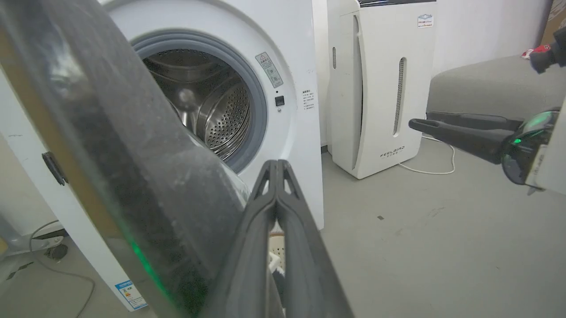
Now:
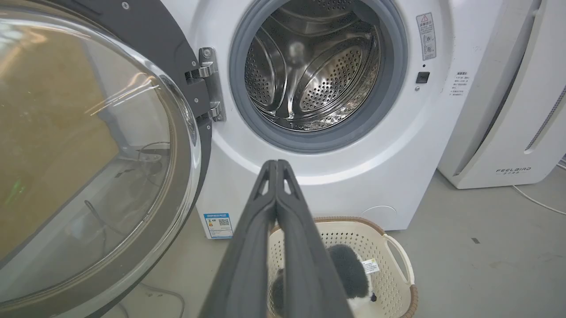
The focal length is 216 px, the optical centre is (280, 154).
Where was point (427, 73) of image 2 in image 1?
[281, 97]
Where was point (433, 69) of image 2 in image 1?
[284, 92]
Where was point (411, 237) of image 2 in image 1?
[330, 233]
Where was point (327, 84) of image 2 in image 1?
[226, 119]
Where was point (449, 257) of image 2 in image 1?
[362, 239]
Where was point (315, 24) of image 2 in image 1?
[195, 72]
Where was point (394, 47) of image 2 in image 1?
[246, 82]
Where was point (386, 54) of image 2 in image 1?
[244, 89]
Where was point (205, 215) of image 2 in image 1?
[117, 286]
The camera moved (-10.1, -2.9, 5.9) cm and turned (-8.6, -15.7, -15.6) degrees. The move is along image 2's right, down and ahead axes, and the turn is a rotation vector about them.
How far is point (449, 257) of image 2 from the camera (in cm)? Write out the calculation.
Same point in image 1: (362, 239)
Lens distortion: too large to triangulate
Depth ≈ 60.3 cm
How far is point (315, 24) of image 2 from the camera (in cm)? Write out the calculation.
Same point in image 1: (195, 72)
Lens distortion: small
Without the rotation = (195, 72) rotated by (8.6, 15.7, 15.6) degrees = (283, 25)
Disparity in x = 283 - 315 = -32 px
Pixels from centre = 283 - 280 = 3 px
Depth = (focal length · move right - pixels from centre · move ahead) / disparity = (216 · (-10.1) - 3 · 5.9) / (-32) = (-2181.6 - 17.7) / (-32) = -2199.3 / (-32) = 68.7 cm
